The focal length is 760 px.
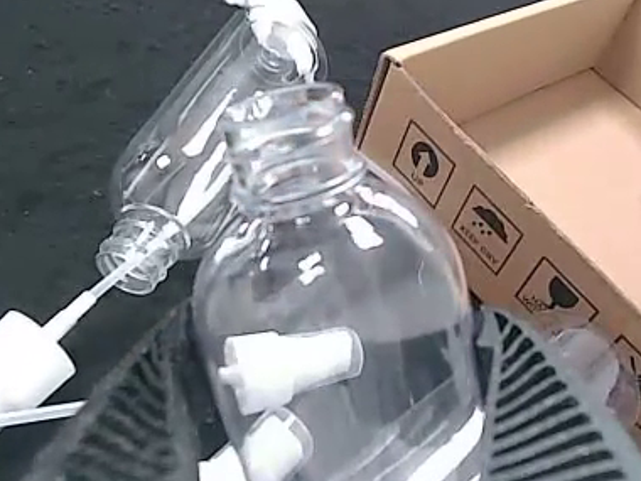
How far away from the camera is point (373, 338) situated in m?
0.113

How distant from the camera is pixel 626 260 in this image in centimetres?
29.5

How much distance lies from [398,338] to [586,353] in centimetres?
12.5

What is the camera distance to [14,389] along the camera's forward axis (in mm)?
205

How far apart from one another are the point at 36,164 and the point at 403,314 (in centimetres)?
18.9

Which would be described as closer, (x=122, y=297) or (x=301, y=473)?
(x=301, y=473)

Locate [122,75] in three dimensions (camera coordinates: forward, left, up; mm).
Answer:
(299, 76, 64)

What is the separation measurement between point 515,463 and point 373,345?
28mm

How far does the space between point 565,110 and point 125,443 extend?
29.2cm

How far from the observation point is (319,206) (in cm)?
10.9

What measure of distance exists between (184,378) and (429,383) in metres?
0.036

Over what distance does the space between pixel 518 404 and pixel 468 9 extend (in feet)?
1.032

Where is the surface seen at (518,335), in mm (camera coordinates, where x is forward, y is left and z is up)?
(115, -30, -14)

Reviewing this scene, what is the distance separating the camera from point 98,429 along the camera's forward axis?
3.93 inches

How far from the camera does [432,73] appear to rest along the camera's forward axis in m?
0.276

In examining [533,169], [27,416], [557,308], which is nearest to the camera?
[27,416]

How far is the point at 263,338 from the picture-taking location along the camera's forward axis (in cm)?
11.3

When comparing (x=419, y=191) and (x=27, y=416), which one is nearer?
(x=27, y=416)

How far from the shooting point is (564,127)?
337 mm

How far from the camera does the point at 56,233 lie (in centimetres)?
25.0

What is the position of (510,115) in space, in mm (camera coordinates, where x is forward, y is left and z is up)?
(333, -85, 56)

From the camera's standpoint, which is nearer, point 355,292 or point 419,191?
point 355,292

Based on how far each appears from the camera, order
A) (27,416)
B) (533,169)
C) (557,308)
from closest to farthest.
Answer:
(27,416)
(557,308)
(533,169)
